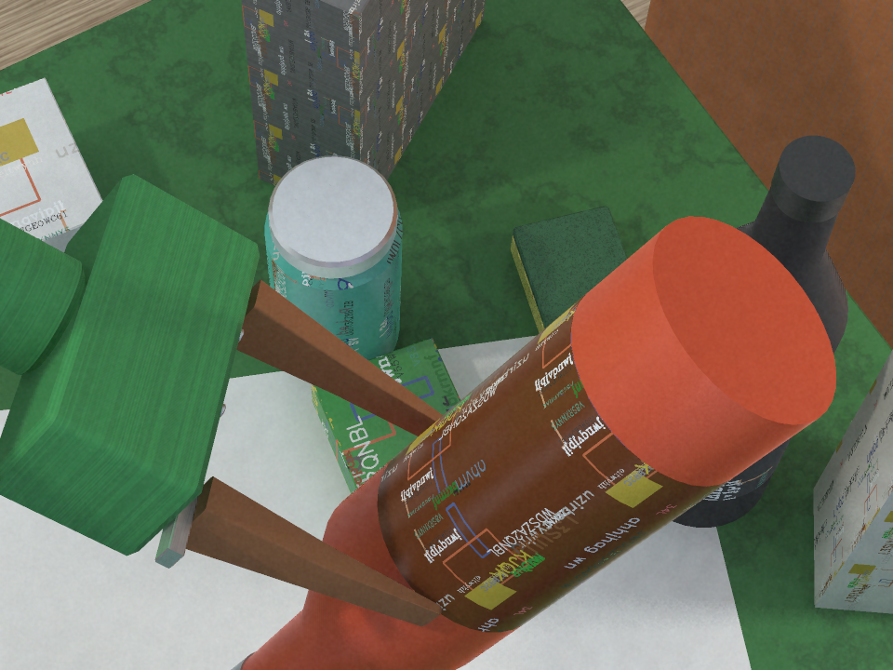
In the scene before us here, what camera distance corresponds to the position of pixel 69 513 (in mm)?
614

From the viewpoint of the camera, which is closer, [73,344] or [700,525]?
[73,344]

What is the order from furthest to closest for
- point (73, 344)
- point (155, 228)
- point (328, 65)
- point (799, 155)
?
1. point (328, 65)
2. point (799, 155)
3. point (155, 228)
4. point (73, 344)

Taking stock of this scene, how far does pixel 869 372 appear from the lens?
1.049m

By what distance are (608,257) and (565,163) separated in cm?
8.0

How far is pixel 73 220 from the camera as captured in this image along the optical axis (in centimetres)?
99.8

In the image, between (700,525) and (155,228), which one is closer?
(155,228)

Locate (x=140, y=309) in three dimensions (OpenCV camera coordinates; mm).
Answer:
(-99, -8, 626)

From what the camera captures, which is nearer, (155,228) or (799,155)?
(155,228)

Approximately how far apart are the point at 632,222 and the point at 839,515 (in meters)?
0.223

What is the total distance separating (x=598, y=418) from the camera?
596mm

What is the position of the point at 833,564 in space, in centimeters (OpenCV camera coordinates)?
(19.1, 11.3, 95.0)

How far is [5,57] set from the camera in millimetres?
2047

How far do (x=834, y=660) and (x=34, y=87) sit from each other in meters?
0.516

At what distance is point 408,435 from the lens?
992 millimetres

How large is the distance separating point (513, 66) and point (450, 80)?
38 millimetres

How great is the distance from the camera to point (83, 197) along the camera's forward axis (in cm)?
100.4

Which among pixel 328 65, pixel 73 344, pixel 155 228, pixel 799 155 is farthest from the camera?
pixel 328 65

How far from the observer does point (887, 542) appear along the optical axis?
2.943 ft

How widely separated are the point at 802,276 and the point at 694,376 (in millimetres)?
244

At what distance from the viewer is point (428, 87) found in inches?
42.75

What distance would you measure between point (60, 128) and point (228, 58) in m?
0.138

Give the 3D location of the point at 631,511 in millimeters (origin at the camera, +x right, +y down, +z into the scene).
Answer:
(59, 56, 615)
